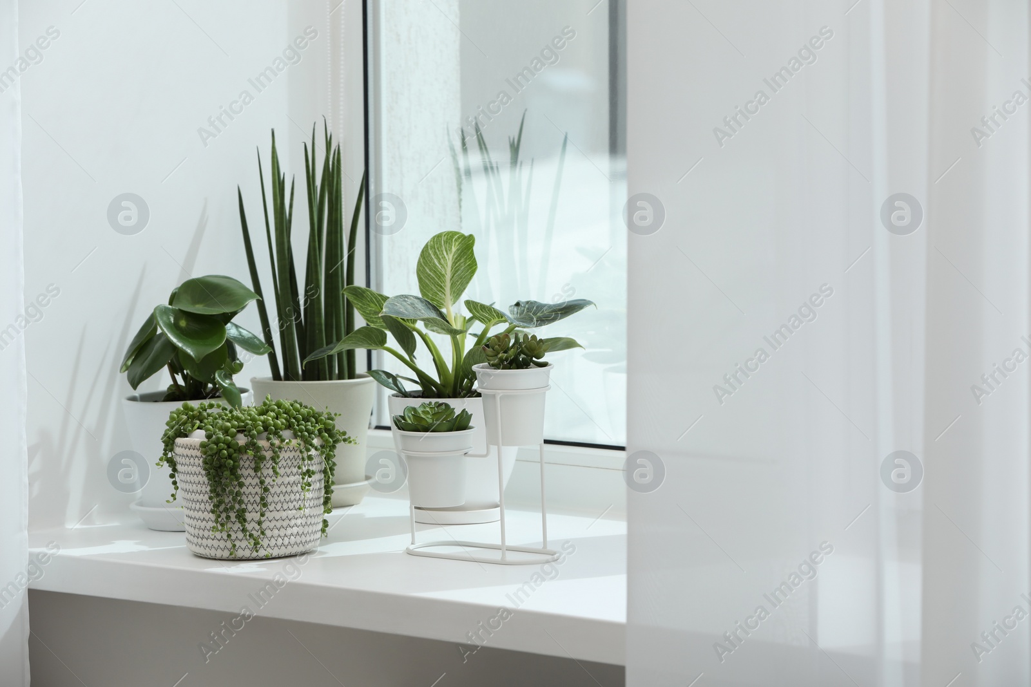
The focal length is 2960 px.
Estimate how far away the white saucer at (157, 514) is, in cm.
259.3
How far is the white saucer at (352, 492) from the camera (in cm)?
267.9
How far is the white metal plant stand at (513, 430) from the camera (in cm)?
250.3
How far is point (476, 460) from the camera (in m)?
2.591
